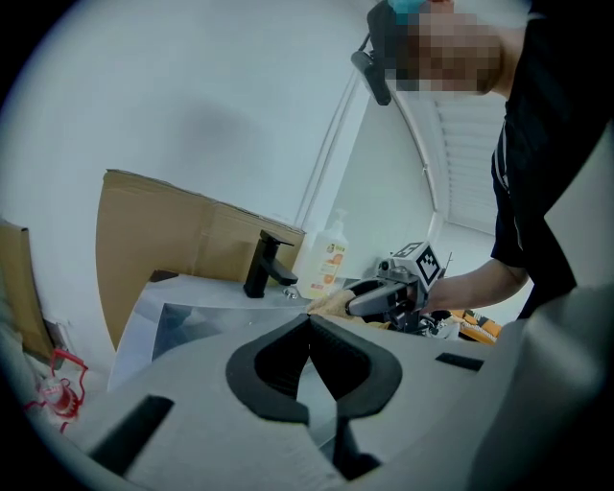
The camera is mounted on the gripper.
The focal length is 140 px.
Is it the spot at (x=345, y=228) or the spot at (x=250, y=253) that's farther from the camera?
the spot at (x=345, y=228)

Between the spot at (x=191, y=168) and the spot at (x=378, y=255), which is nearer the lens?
the spot at (x=191, y=168)

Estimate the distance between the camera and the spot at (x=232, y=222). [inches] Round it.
14in

